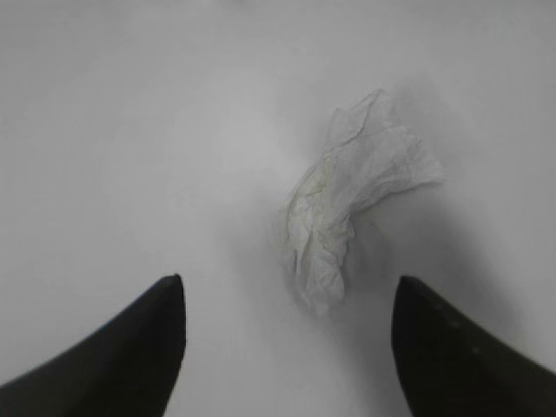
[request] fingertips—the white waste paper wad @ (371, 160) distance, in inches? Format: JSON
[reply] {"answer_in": 5}
